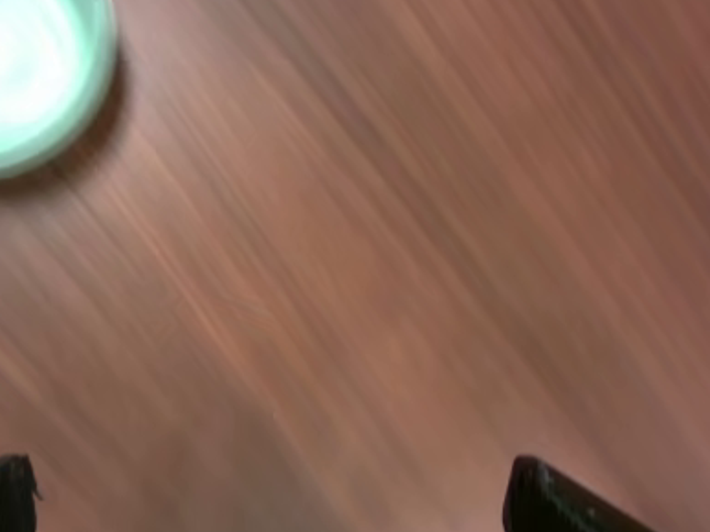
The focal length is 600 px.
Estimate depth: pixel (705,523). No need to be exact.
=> 40cm
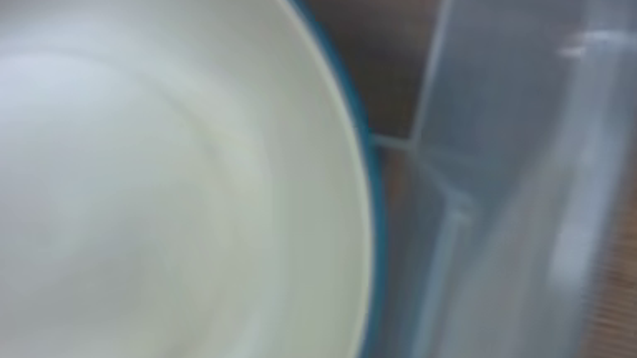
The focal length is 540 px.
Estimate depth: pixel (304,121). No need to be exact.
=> 17cm
